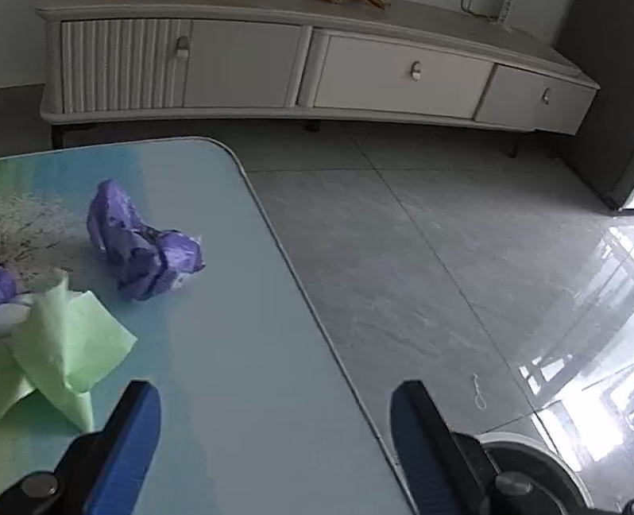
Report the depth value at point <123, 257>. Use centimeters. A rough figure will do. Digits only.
27
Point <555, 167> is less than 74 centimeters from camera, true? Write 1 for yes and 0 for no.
0
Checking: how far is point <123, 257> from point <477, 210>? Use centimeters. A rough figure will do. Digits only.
123
